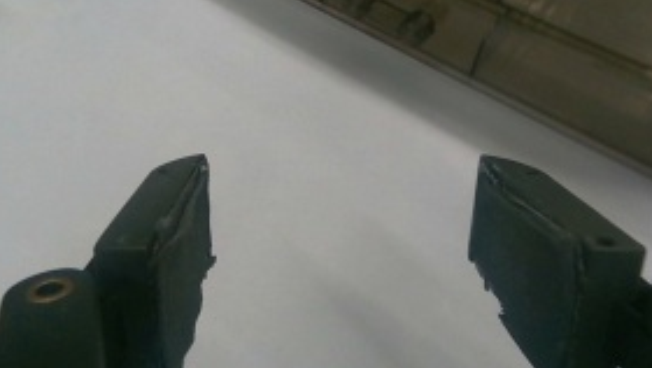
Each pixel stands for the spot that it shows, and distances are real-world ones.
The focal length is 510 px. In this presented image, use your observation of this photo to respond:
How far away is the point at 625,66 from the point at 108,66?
0.185 meters

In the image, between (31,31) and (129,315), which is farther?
(31,31)

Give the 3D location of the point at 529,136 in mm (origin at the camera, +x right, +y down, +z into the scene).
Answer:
(72, -17, 184)

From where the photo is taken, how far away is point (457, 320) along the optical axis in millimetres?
150

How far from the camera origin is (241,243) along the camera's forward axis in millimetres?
162

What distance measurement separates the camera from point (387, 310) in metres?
0.151

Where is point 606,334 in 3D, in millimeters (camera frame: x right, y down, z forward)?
(39, 21, 73)

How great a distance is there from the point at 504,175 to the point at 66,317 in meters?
0.073

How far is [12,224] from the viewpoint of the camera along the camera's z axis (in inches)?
6.45

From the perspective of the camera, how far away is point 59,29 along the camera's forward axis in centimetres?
21.2

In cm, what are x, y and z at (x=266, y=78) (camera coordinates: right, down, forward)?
(-2.4, -4.2, 19.8)

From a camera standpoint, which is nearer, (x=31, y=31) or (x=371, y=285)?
(x=371, y=285)

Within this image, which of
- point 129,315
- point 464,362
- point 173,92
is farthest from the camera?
point 173,92

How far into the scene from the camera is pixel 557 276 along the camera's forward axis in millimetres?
74

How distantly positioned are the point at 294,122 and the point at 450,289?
0.080 m

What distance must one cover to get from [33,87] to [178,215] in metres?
0.157

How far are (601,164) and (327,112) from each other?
0.317 ft

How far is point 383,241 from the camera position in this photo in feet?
0.533

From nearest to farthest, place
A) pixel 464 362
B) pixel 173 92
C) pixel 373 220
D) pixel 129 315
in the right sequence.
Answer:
1. pixel 129 315
2. pixel 464 362
3. pixel 373 220
4. pixel 173 92

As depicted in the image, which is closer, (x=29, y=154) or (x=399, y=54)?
(x=29, y=154)

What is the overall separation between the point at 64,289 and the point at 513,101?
0.548 feet

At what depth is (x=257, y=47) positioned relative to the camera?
0.206 meters

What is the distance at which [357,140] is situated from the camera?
0.599ft
